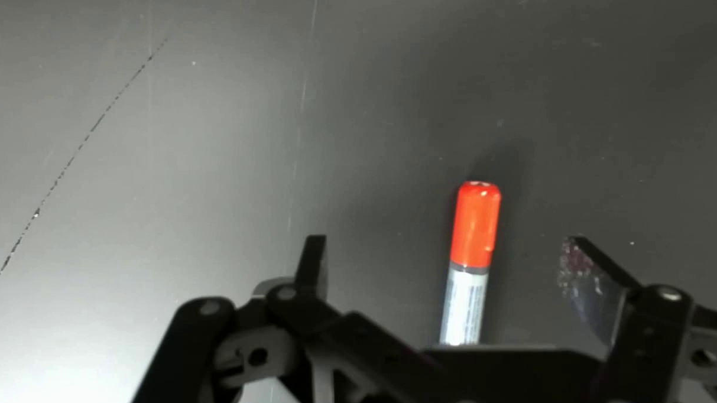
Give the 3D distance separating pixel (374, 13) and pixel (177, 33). 82 millimeters
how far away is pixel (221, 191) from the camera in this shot 196 millimeters
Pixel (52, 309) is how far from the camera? 206 millimeters
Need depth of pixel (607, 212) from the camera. 207 millimeters
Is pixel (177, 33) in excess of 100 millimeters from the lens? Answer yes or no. yes
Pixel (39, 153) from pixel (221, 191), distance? 78 millimeters
